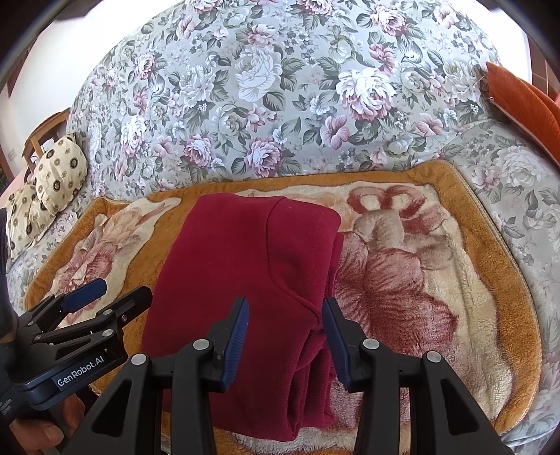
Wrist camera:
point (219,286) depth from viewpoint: 18.3 cm
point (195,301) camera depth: 17.7 cm
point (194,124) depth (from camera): 40.6 cm
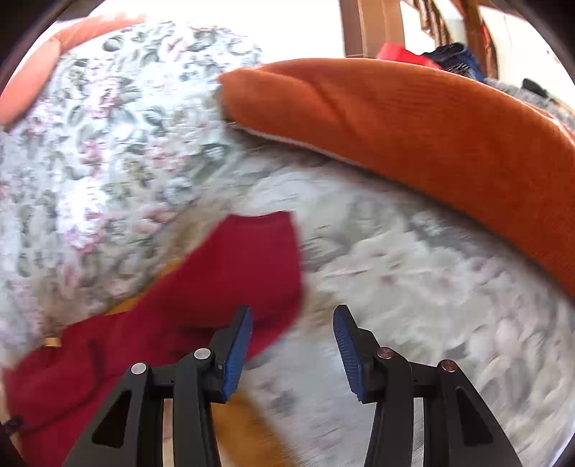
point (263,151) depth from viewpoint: 31.4 cm
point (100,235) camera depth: 26.2 cm
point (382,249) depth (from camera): 15.6 cm
